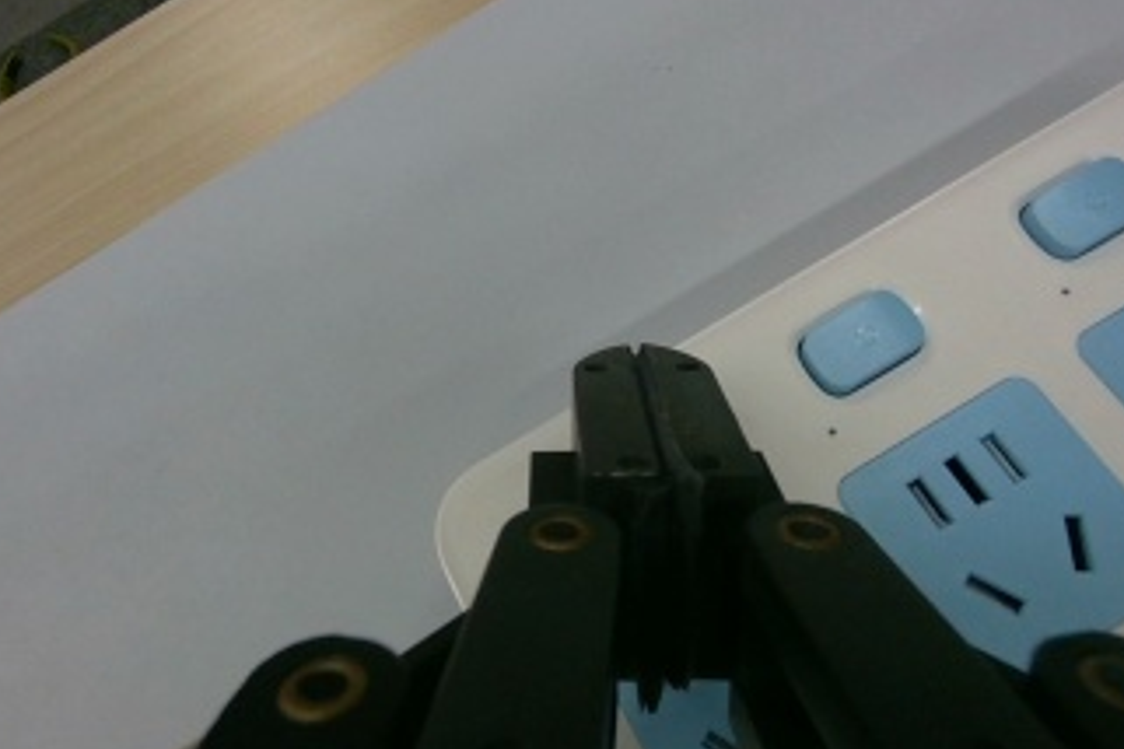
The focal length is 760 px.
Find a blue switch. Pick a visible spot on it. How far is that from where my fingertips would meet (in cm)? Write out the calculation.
Where the fingertips would meet: pixel (639, 408), depth: about 11.4 cm
Blue switch: pixel (1097, 201), depth: about 11.7 cm
Forward = object depth - fingertip depth = 11.7 - 11.4 = 0.3 cm
Right of the fingertips: about 7.2 cm
Down from the fingertips: about -3.2 cm
Distance = sqrt(forward^2 + right^2 + down^2) = sqrt(0.3^2 + 7.2^2 + (-3.2)^2) = 7.9 cm
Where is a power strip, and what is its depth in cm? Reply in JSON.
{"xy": [1052, 341], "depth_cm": 11.3}
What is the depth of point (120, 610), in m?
0.16
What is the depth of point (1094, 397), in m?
0.11
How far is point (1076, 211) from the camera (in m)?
0.12
